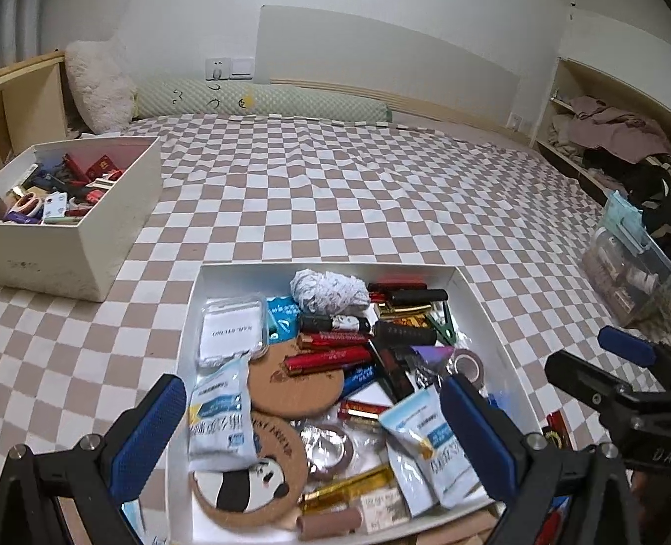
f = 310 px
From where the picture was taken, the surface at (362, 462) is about 20.7 cm away.
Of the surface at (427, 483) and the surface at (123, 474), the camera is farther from the surface at (427, 483).
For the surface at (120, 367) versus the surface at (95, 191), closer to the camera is the surface at (120, 367).
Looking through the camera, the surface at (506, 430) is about 7.0 cm away.
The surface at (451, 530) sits 16.3 cm from the camera.
